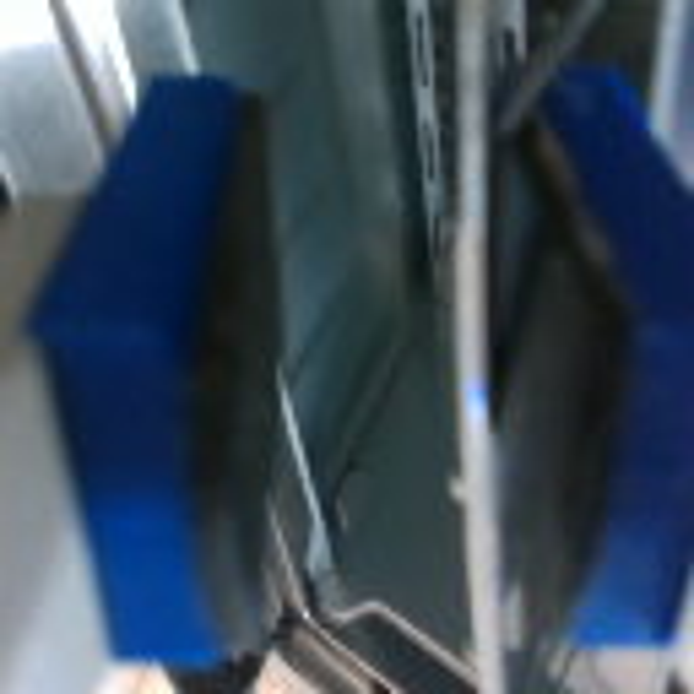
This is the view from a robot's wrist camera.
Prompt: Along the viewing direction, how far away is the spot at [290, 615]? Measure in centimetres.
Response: 17.5 centimetres.

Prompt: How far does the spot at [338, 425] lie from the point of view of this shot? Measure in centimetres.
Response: 18.2 centimetres from the camera.

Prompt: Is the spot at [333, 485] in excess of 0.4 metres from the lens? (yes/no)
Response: No.

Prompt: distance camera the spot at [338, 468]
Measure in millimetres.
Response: The depth is 184 millimetres.

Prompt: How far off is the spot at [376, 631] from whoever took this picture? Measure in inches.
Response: I'd say 6.5 inches.

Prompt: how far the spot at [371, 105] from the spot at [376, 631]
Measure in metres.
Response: They're about 0.098 metres apart.

